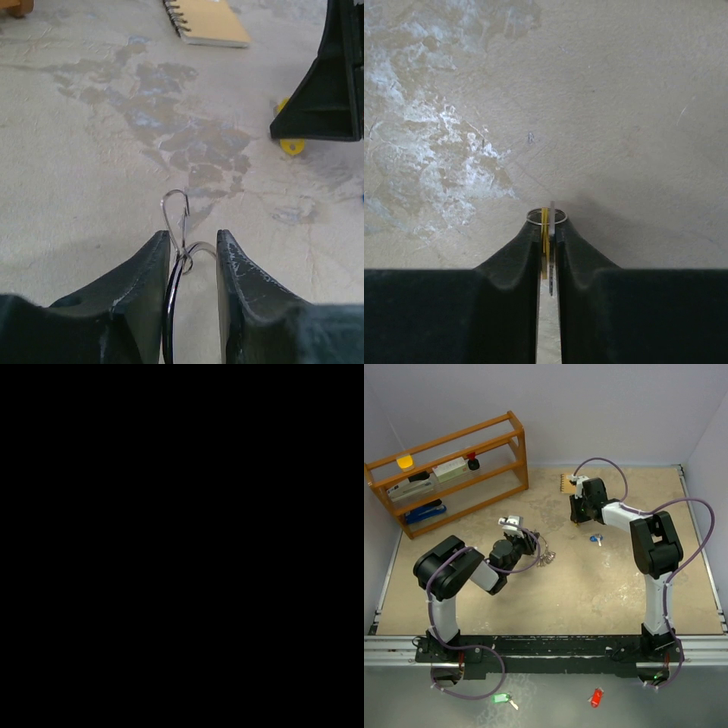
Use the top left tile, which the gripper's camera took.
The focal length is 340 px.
Is the yellow tag at x=290, y=144 leftward or rightward of the gripper?

right

